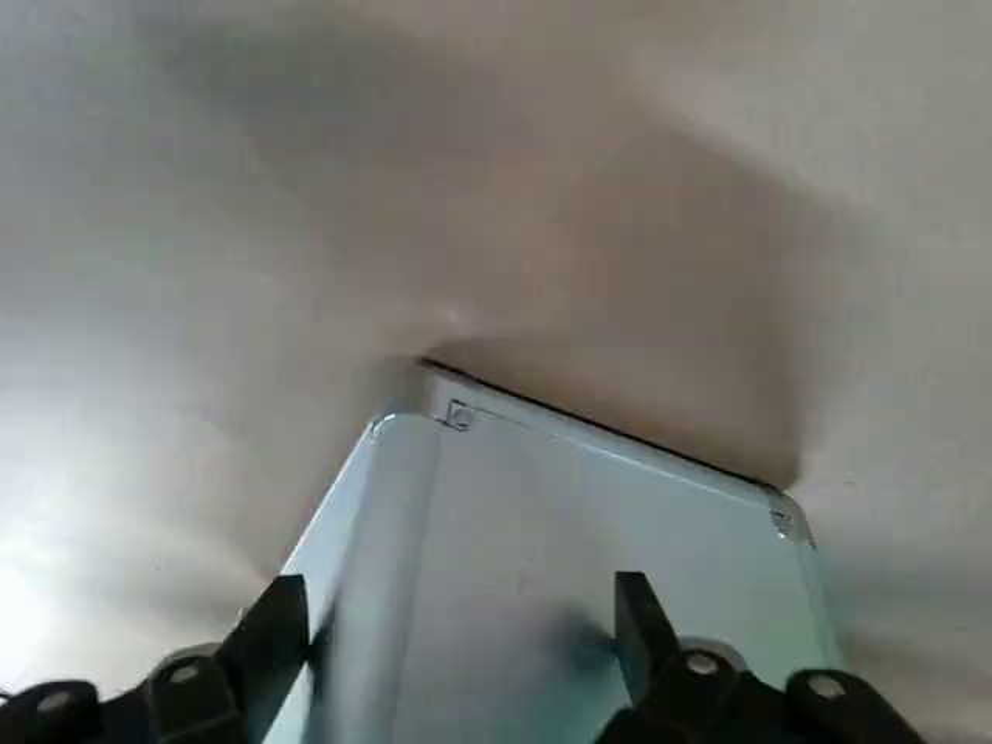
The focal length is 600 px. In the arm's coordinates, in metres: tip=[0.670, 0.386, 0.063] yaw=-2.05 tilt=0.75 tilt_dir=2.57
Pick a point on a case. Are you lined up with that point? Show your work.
Case: at (589, 543)
Spot straight below the gripper: (487, 402)
Gap right in the picture: about 0.032 m
Gap up in the picture: about 0.001 m
Picture right, in the arm's axes = (cos(yaw), sin(yaw)) = (cos(-2.05), sin(-2.05)) = (-0.461, -0.887)
Picture up, in the arm's axes = (-sin(yaw), cos(yaw)) = (0.887, -0.461)
Move = gap right * picture right + gap up * picture up = 0.032 * (-0.461, -0.887) + 0.001 * (0.887, -0.461) = (-0.014, -0.029) m
Target = tip + move = (0.670, 0.386) + (-0.014, -0.029) = (0.656, 0.357) m
Distance to move = sqrt((-0.014)^2 + (-0.029)^2) = 0.032 m
Lined up (within 0.02 m)? 0.032 >= 0.02, so no
